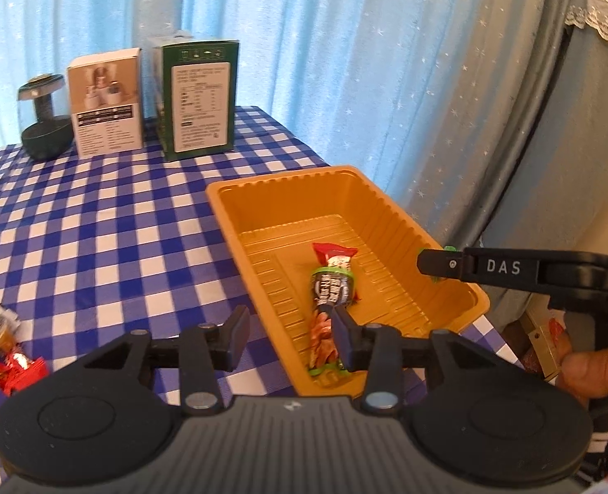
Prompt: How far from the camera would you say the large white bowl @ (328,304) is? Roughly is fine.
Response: There isn't a large white bowl in this view.

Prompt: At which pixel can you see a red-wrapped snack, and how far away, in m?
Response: (333,250), 0.33 meters

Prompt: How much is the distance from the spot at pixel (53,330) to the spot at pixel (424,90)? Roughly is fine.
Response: 1.10 meters

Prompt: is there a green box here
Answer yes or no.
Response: yes

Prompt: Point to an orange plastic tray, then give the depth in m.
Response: (390,207), 0.37 meters

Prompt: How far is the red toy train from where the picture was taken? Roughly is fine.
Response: I can't answer that: there isn't a red toy train in the photo.

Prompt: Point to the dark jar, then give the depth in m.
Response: (44,120), 0.41 meters

